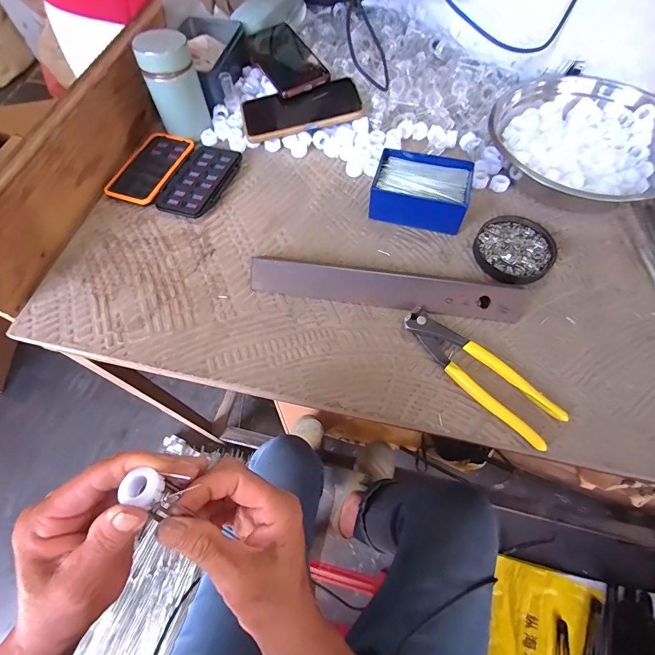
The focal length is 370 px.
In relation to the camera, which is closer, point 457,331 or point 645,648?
point 457,331

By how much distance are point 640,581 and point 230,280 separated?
125.7 cm

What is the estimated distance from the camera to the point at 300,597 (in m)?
0.220

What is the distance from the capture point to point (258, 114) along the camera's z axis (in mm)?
536

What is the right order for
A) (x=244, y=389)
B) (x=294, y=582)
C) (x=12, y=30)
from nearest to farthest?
(x=294, y=582) < (x=244, y=389) < (x=12, y=30)

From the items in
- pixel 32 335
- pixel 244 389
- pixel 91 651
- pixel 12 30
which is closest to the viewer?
pixel 244 389

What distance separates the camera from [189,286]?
423 mm

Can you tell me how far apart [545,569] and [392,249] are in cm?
97.7

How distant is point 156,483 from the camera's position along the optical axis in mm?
205

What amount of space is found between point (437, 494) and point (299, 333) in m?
0.353

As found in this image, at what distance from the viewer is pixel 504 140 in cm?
47.7

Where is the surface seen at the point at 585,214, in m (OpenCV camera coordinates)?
(0.317, -0.139, 0.460)

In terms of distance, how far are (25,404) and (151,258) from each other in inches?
43.90

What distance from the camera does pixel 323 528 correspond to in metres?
1.008

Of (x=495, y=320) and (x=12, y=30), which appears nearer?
(x=495, y=320)

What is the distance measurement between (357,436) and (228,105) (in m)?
0.866

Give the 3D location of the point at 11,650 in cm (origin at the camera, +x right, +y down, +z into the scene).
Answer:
(-17.9, 18.3, 21.2)

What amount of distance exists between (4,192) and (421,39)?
61.3 centimetres

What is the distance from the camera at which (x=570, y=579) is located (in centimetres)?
92.9

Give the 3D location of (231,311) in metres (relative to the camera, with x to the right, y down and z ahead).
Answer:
(-0.104, -0.018, 0.406)

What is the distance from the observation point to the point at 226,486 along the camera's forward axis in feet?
0.744

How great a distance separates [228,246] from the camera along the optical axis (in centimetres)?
45.0

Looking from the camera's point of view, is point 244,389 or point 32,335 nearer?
point 244,389
